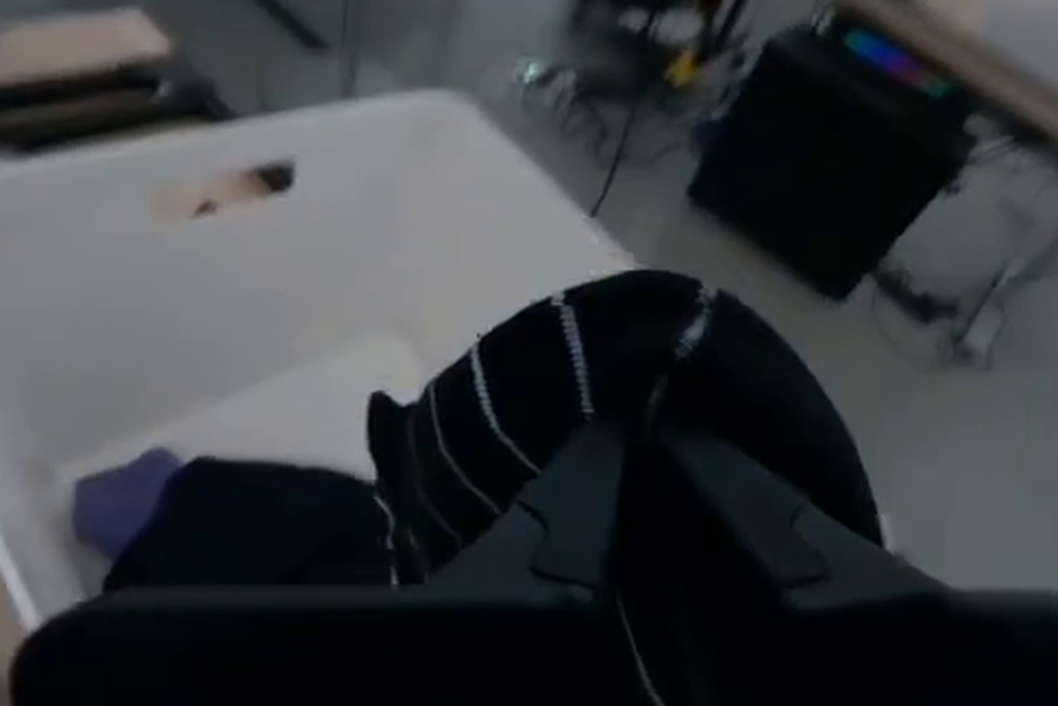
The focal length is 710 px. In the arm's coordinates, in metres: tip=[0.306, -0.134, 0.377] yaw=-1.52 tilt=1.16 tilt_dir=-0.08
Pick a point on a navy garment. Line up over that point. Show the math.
Navy garment: at (262, 524)
Spot straight below the gripper: (638, 437)
Gap right in the picture ≈ -0.100 m
Gap up in the picture ≈ 0.139 m (measured in the arm's xy plane; from this camera angle, the point appears below the landing spot)
Picture right, in the arm's axes = (cos(yaw), sin(yaw)) = (cos(-1.52), sin(-1.52)) = (0.051, -0.999)
Picture up, in the arm's axes = (-sin(yaw), cos(yaw)) = (0.999, 0.051)
Move = gap right × picture right + gap up × picture up = -0.100 × (0.051, -0.999) + 0.139 × (0.999, 0.051) = (0.134, 0.107) m
New position = tip + move = (0.306, -0.134) + (0.134, 0.107) = (0.440, -0.027) m
Distance to move = √(0.134² + 0.107²) = 0.171 m
Lined up to begin with (within 0.02 m)? 0.171 ≥ 0.02, so no
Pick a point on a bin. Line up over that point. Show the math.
Bin: at (116, 332)
Spot straight below the gripper: (638, 437)
Gap right in the picture ≈ -0.200 m
Gap up in the picture ≈ 0.209 m
Picture right, in the arm's axes = (cos(yaw), sin(yaw)) = (cos(-1.52), sin(-1.52)) = (0.051, -0.999)
Picture up, in the arm's axes = (-sin(yaw), cos(yaw)) = (0.999, 0.051)
Move = gap right × picture right + gap up × picture up = -0.200 × (0.051, -0.999) + 0.209 × (0.999, 0.051) = (0.199, 0.210) m
New position = tip + move = (0.306, -0.134) + (0.199, 0.210) = (0.505, 0.076) m
Distance to move = √(0.199² + 0.210²) = 0.289 m
Lined up to begin with (within 0.02 m)? 0.289 ≥ 0.02, so no
